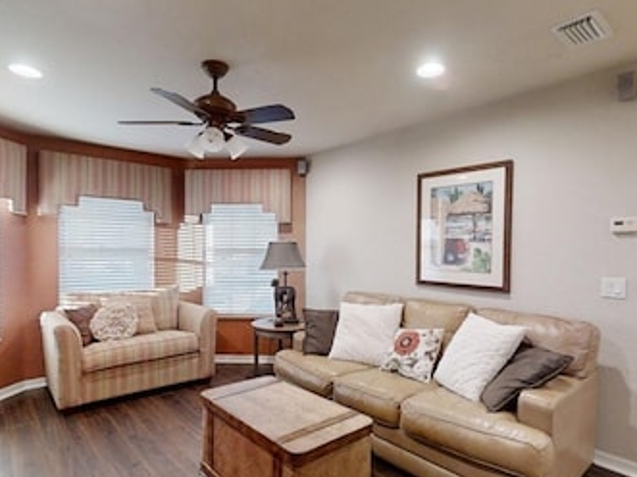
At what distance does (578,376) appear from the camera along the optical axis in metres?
2.39

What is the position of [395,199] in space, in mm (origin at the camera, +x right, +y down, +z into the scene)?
(708, -348, 3954)

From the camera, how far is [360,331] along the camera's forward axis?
132 inches

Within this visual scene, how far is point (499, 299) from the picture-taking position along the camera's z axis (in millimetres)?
3106

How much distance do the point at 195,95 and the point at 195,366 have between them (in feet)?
8.21

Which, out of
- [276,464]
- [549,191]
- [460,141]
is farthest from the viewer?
[460,141]

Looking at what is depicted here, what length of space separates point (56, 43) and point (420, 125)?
8.60 ft

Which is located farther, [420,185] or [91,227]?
[91,227]

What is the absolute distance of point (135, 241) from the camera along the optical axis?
15.8 feet

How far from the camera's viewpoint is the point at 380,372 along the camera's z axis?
9.78ft

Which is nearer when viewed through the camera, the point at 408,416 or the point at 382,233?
the point at 408,416

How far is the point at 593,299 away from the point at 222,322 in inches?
146

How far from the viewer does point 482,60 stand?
2.48 meters

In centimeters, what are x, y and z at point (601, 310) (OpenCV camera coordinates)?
(172, 44, 258)

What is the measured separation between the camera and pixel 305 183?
16.4 ft

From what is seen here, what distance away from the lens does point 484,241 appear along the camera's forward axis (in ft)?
10.6

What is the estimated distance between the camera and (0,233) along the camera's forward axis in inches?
154

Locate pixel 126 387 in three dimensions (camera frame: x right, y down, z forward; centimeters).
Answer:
(-162, 128, 373)

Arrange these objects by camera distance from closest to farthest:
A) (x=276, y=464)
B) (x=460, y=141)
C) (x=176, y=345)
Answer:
(x=276, y=464) < (x=460, y=141) < (x=176, y=345)

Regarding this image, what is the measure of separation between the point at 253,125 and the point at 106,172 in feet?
7.79

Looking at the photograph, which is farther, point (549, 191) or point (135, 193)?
point (135, 193)

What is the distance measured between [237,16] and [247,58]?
430 millimetres

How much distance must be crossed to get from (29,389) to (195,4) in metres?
3.79
